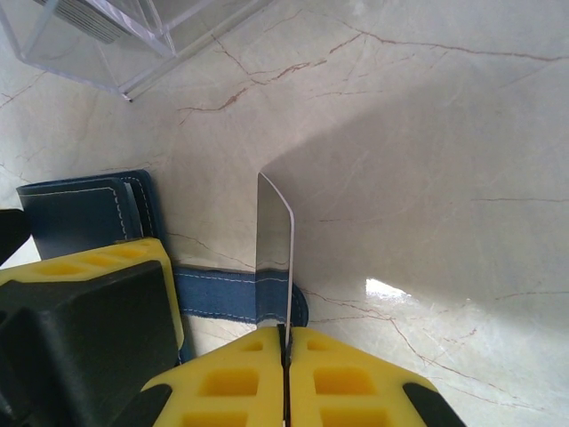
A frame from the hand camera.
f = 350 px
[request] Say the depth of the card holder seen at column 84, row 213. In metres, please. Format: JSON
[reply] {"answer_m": 0.142}
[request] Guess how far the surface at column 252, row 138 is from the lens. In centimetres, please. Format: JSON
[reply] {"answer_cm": 11.8}
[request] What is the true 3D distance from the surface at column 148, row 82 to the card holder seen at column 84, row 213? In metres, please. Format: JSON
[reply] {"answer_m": 0.059}
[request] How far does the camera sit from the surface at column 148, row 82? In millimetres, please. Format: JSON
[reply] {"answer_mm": 130}
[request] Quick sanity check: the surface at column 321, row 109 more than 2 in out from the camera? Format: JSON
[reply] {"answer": true}
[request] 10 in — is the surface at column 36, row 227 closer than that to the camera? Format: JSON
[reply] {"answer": true}
